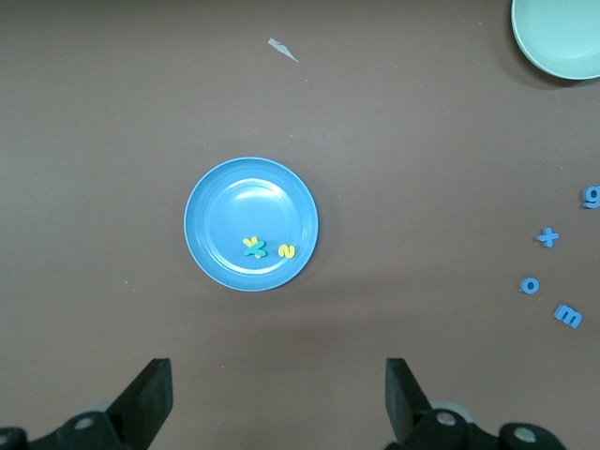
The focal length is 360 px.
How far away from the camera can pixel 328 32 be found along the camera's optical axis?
0.536 metres

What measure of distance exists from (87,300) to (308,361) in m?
0.360

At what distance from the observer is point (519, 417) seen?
22.51 inches

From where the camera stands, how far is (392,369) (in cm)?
14.0

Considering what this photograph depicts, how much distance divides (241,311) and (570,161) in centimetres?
55.1

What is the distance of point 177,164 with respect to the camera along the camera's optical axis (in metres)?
0.550

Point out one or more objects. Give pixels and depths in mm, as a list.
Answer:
- blue plate (244,202): 548 mm

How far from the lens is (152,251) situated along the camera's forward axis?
0.559 m

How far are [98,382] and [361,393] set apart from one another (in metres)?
0.418

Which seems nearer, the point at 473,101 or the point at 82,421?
the point at 82,421

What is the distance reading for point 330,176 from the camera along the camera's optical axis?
550 mm

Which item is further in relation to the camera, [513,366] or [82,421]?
[513,366]

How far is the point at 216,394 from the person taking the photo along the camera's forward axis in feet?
1.881

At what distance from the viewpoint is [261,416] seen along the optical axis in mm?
575

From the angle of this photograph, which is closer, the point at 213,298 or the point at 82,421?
the point at 82,421

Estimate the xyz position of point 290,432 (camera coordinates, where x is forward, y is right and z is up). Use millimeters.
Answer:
(577, -20, -325)

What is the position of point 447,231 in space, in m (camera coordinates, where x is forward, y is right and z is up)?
(0.554, 0.221, -0.003)

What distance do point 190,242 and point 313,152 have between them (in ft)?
0.743
